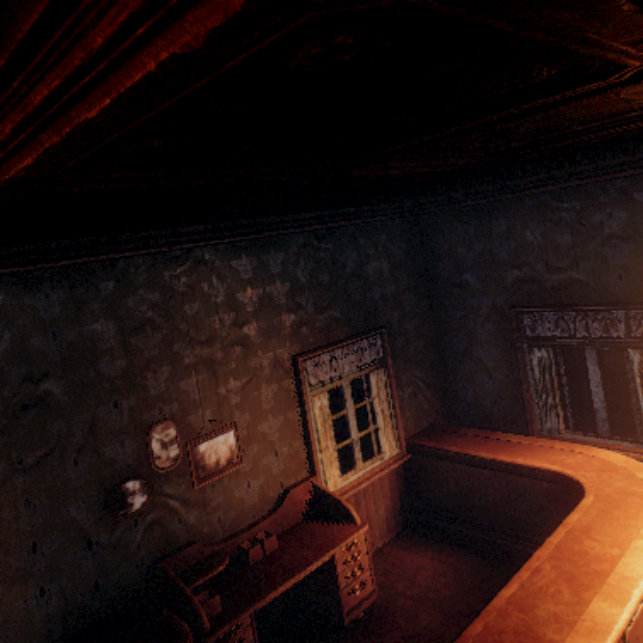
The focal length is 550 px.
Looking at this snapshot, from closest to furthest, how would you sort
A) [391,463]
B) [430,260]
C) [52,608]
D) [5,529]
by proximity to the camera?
1. [5,529]
2. [52,608]
3. [391,463]
4. [430,260]

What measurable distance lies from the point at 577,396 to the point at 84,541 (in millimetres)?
9527

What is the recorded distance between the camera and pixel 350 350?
6499mm

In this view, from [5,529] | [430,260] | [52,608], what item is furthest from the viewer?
[430,260]

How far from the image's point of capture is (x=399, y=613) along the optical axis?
5.68m

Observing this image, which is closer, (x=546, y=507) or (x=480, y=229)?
(x=546, y=507)

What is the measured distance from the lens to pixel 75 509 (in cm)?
422

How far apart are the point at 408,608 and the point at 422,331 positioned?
10.8 feet

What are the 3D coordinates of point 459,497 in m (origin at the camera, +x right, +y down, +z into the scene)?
(1.54, 1.99, 6.88)

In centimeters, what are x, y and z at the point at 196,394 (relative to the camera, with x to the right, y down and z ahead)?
(-117, 66, 504)

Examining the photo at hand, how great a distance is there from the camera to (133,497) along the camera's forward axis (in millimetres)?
4557

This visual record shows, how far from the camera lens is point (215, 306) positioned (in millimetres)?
5190

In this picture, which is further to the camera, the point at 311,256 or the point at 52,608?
the point at 311,256

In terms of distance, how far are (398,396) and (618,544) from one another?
2.95m

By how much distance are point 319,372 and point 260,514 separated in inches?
61.1

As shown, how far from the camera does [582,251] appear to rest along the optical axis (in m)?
6.37

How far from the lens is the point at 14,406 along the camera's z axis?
387 centimetres

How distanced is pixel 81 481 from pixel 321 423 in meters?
2.66

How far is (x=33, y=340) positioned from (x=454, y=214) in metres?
5.33

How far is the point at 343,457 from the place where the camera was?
11.2 metres

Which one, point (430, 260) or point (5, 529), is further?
point (430, 260)

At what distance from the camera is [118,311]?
14.6 ft

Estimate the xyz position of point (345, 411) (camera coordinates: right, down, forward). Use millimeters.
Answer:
(231, 1009, 6535)
